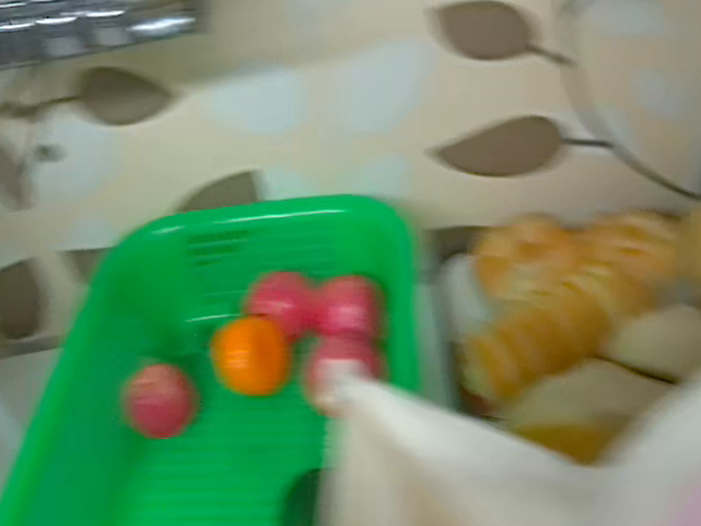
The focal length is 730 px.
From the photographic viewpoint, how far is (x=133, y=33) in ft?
1.221

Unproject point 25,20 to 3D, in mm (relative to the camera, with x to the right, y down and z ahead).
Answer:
(-170, -119, 362)

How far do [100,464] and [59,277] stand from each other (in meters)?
0.218

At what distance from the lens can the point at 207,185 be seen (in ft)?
2.063

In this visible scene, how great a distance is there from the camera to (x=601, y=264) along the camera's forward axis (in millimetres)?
584

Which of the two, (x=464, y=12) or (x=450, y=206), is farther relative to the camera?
(x=450, y=206)

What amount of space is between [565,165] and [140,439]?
1.360 ft

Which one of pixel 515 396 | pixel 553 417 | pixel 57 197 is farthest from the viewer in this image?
pixel 57 197

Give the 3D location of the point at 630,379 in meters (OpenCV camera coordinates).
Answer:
(0.172, 0.070, 0.494)

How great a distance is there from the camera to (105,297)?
57.9cm

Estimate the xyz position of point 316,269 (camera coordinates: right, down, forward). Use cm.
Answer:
(-3.3, 0.6, 63.4)

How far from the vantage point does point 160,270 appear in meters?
0.631

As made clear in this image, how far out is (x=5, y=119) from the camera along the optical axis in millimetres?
571

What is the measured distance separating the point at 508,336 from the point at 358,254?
0.136m

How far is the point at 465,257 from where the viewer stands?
2.187ft

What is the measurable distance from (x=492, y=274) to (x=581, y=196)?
0.129m

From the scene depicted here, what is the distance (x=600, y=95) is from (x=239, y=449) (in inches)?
15.16

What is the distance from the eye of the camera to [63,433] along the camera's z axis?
19.41 inches

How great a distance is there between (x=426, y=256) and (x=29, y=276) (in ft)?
1.231

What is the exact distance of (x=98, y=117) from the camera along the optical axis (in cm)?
57.9

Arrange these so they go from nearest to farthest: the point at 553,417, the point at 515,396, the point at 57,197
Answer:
1. the point at 553,417
2. the point at 515,396
3. the point at 57,197
